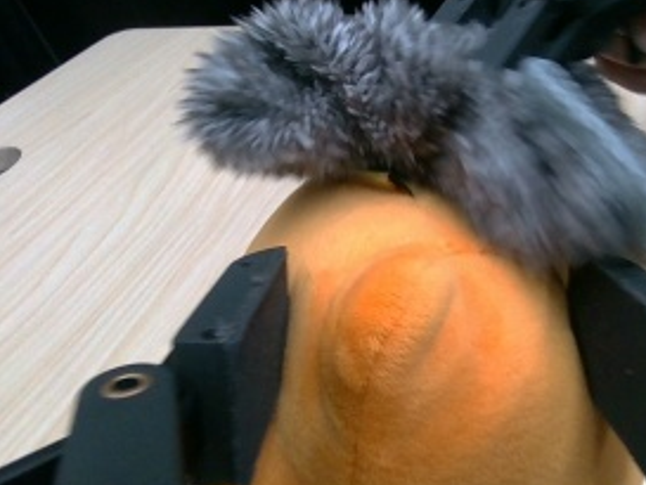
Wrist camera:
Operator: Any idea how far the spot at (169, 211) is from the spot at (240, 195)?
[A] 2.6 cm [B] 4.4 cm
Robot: B
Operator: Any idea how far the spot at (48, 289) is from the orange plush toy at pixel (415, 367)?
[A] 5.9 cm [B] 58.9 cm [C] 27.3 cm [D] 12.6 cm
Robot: C
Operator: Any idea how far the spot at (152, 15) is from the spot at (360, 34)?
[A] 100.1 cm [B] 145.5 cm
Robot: A
